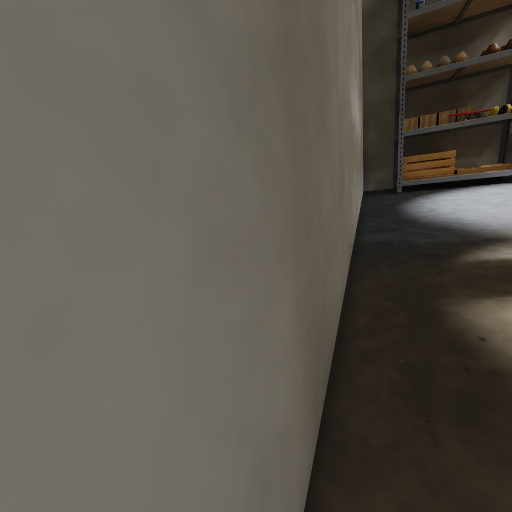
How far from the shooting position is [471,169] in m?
2.24

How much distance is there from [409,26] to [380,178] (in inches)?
50.17

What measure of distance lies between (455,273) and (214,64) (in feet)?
2.67

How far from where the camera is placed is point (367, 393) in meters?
0.37

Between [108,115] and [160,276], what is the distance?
0.147 ft

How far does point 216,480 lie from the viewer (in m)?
0.11

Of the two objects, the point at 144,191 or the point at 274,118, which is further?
the point at 274,118

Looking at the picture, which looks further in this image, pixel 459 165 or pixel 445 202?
pixel 459 165

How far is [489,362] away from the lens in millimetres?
392

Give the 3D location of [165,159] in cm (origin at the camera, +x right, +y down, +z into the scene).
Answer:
(-2.9, -3.1, 8.1)

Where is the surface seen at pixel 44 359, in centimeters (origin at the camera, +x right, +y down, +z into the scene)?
(-4.2, 2.1, 5.1)

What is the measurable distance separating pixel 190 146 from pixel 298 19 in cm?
23.7

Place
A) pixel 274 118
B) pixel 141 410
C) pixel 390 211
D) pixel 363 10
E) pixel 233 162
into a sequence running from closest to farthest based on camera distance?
1. pixel 141 410
2. pixel 233 162
3. pixel 274 118
4. pixel 390 211
5. pixel 363 10

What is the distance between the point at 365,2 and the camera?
7.806ft

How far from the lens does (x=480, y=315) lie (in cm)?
50.3

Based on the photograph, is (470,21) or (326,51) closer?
(326,51)

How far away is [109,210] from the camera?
0.06 meters

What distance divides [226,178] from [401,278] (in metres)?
0.72

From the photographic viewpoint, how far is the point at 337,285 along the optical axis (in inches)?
20.49

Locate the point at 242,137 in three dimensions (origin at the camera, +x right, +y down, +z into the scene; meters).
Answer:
(-0.007, -0.061, 0.130)

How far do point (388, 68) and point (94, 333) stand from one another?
3.31 meters

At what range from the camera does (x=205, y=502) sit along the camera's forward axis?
0.330 feet

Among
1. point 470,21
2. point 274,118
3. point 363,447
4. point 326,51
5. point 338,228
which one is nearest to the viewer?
point 274,118
